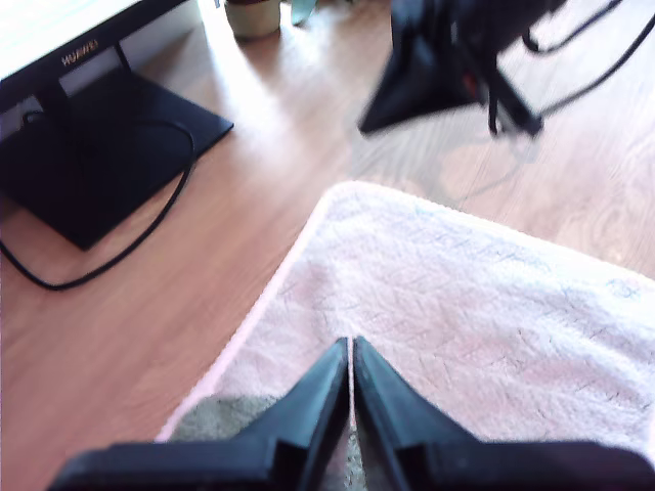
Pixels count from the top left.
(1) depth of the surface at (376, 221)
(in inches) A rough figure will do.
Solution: 15 in
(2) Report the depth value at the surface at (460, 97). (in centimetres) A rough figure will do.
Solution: 29 cm
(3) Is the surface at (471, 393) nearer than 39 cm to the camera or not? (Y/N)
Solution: Y
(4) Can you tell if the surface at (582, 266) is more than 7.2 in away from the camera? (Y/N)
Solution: Y
